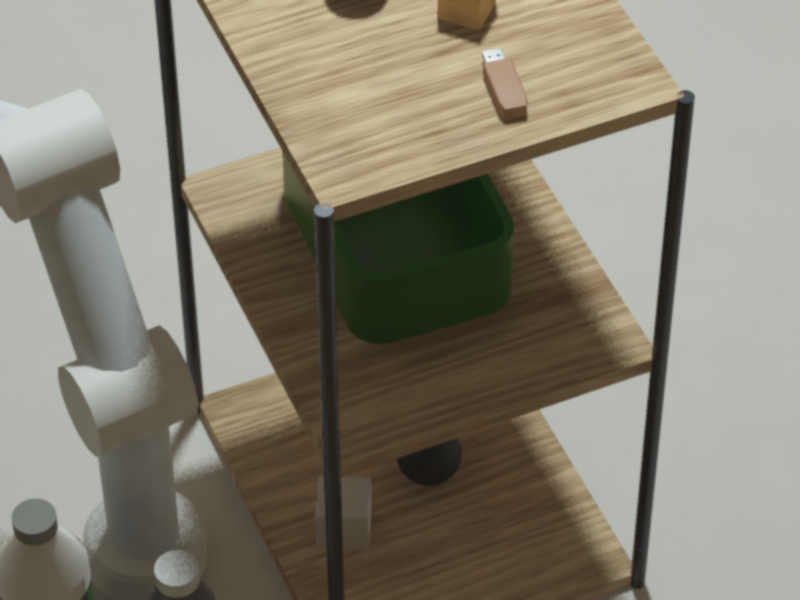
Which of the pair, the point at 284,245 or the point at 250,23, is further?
the point at 284,245

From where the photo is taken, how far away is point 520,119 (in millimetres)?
1729

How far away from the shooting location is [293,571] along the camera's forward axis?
2.103 metres

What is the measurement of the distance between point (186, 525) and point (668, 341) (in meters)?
0.411

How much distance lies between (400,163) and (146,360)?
1.077 feet

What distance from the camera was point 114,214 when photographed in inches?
92.88

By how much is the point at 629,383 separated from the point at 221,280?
13.33 inches

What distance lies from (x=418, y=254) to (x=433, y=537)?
251mm

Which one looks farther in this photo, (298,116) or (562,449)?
(562,449)

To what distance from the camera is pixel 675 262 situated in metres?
1.845

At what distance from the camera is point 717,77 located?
246.5cm

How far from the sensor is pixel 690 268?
91.25 inches

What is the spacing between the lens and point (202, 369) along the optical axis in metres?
2.248

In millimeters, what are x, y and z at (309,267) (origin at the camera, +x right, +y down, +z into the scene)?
(-62, -22, 1976)

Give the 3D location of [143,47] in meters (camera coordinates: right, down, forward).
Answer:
(-0.221, -0.218, 2.491)

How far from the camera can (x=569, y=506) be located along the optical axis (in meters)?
2.142

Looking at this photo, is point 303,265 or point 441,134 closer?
point 441,134
